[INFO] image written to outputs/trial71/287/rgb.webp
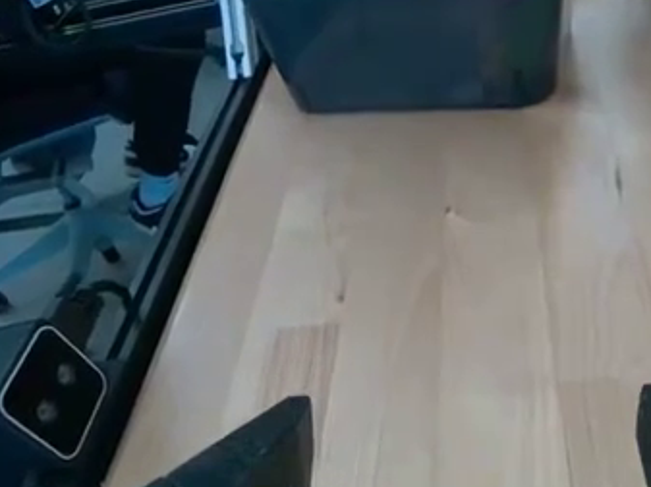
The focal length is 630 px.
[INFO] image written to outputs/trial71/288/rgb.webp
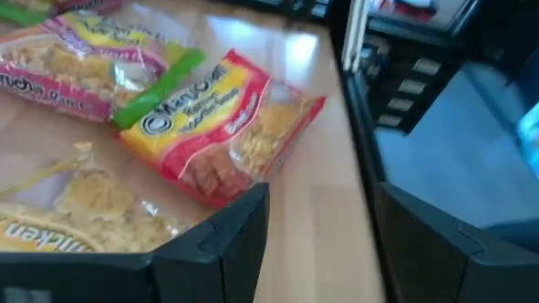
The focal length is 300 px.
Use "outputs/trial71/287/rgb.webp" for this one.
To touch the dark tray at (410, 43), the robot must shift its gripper 0.9 centimeters to the left, 7.8 centimeters up and 30.3 centimeters forward.
